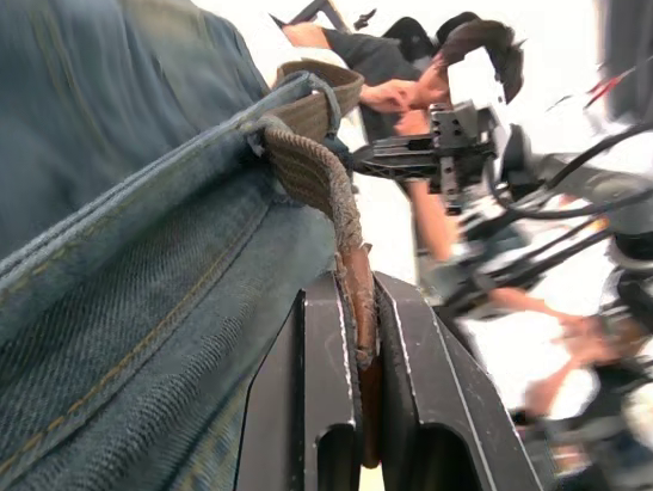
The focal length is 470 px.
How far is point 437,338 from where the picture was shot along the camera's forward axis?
0.232ft

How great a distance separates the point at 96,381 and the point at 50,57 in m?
0.122

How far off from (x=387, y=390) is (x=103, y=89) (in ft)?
0.546

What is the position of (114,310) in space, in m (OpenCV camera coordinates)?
(-0.048, 0.015, 0.105)

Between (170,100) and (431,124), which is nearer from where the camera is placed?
(170,100)

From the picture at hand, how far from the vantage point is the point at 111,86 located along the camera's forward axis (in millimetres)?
185

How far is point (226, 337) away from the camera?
0.415 ft

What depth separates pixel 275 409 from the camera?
0.202 feet

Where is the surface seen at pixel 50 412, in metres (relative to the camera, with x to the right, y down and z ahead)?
(-0.052, 0.031, 0.085)

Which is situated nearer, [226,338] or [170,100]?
[226,338]

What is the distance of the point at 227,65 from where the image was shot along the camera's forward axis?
321mm

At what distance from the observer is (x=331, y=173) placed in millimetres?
107

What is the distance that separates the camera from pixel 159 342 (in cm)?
11.0

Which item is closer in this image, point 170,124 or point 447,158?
point 170,124

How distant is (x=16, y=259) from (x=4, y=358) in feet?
0.062

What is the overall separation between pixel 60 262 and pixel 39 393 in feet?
0.086

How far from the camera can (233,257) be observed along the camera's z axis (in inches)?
5.93

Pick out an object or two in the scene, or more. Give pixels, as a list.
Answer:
- person (411, 79)
